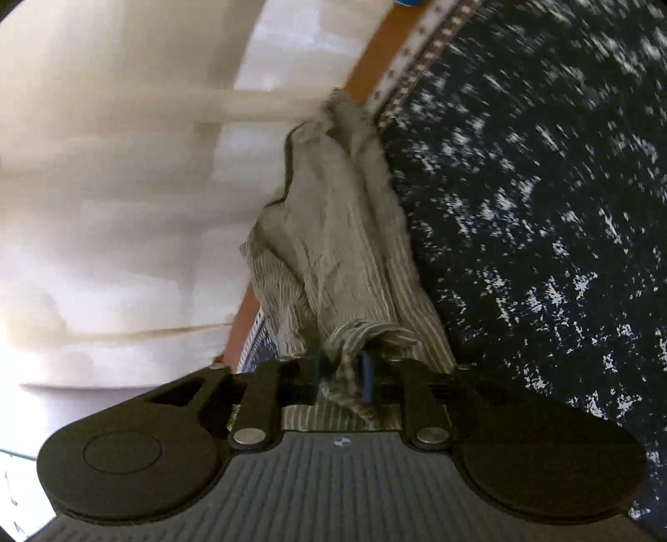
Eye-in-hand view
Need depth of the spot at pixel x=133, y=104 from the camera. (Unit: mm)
Around 283 mm.
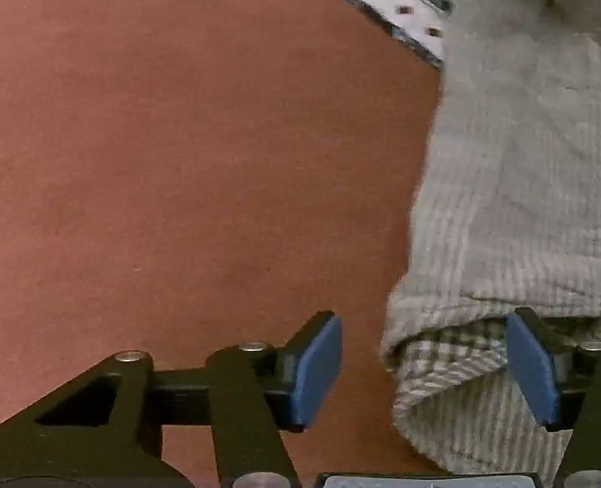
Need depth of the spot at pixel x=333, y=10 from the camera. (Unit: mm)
Around 263 mm.
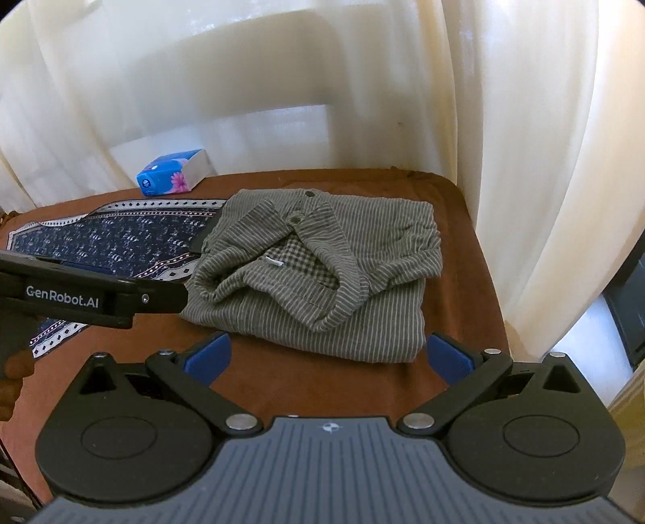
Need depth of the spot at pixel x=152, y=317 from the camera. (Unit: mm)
Around 315 mm.
